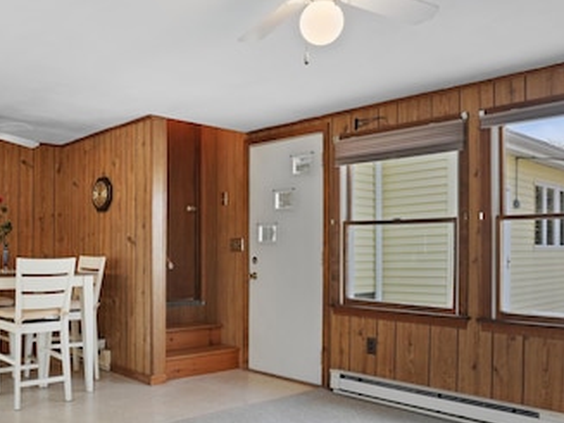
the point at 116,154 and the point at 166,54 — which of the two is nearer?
the point at 166,54

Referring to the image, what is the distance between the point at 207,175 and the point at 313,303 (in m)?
1.88

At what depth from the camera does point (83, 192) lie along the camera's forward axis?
5.53 meters

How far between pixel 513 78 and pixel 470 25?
99 cm

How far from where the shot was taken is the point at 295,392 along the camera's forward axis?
4508 millimetres

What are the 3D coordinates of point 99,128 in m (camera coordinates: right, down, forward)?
(-1.77, -0.80, 5.16)

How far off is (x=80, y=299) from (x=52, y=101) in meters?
1.67

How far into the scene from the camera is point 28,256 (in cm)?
561

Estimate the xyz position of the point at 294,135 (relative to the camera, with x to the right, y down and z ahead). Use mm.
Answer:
(76, -667, 5094)

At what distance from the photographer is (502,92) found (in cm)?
401

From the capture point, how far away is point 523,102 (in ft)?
12.8

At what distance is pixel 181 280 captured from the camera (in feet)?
19.0

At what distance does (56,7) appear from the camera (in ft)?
8.51

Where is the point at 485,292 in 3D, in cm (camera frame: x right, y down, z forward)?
(132, 56, 398)

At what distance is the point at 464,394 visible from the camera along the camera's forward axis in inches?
156

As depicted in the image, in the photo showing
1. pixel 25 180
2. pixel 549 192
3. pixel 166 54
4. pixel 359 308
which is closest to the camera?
pixel 166 54

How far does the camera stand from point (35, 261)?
377cm

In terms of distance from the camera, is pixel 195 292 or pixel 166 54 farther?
pixel 195 292

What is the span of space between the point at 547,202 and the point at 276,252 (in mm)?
2149

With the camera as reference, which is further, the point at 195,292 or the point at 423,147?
the point at 195,292

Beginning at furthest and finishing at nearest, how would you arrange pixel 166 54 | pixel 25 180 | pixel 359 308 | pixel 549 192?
pixel 25 180 → pixel 359 308 → pixel 549 192 → pixel 166 54

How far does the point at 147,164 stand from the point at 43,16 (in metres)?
2.12

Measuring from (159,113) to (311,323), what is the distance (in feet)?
7.29
